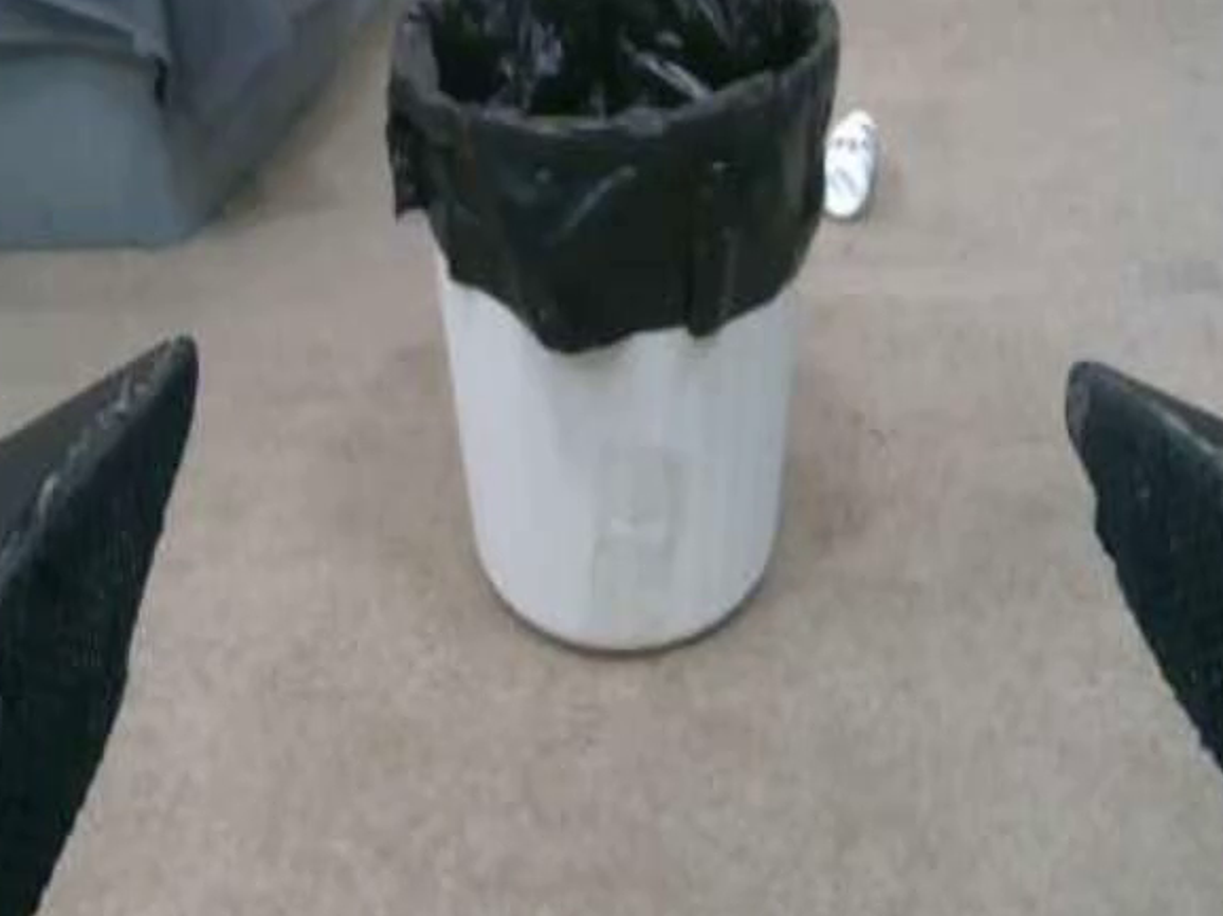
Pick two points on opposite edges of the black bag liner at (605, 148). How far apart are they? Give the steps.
True span ≈ 22.4 cm
Opposite edges: (388, 131), (823, 166)
Span in pixels = √((823 - 388)² + (166 - 131)²) = 436 px
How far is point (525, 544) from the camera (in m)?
0.60
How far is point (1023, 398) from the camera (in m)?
0.76
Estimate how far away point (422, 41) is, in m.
0.58
